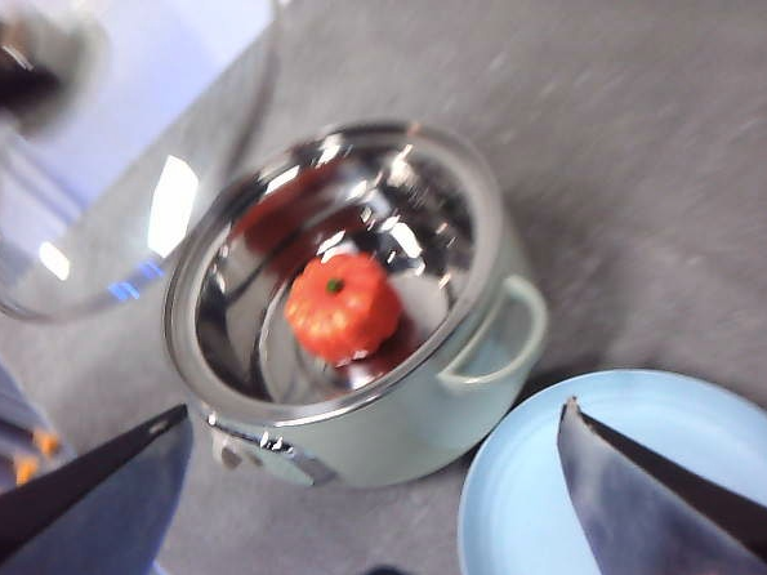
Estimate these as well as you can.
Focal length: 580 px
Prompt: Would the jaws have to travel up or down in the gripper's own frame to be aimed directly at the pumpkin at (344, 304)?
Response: down

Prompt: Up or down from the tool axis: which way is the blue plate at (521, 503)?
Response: down

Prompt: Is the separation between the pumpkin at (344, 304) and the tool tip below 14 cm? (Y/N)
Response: N

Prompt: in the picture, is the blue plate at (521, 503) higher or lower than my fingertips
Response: lower

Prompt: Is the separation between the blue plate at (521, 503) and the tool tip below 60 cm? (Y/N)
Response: Y

